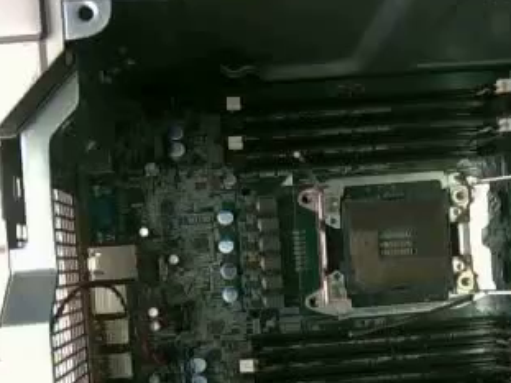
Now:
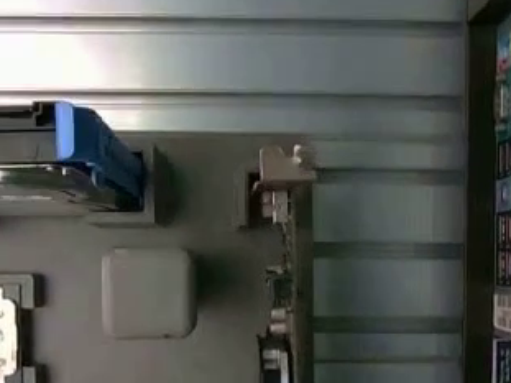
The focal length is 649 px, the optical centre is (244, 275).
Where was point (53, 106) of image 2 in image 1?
out of view
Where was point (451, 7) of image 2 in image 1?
hidden
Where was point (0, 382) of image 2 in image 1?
out of view
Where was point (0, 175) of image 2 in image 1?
out of view
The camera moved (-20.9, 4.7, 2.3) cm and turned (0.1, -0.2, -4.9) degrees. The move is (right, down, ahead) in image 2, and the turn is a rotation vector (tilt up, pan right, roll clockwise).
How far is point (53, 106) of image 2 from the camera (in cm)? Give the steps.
Match in image 1: out of view, so can't triangulate
Depth by eye ≈ 19.0 cm
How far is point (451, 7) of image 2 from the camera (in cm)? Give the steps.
Match in image 1: hidden, so can't triangulate
Depth by eye ≈ 34.1 cm
